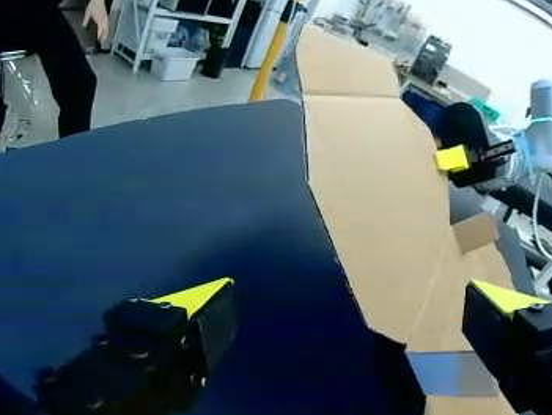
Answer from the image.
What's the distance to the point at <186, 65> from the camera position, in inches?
Approx. 111.3in

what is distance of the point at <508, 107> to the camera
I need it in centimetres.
Approx. 363.4cm

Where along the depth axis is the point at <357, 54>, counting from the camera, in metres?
Approx. 0.241m

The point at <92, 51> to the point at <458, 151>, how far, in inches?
Approx. 136.6in

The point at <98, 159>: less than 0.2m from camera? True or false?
False

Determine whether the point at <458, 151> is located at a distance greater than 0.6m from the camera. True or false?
False

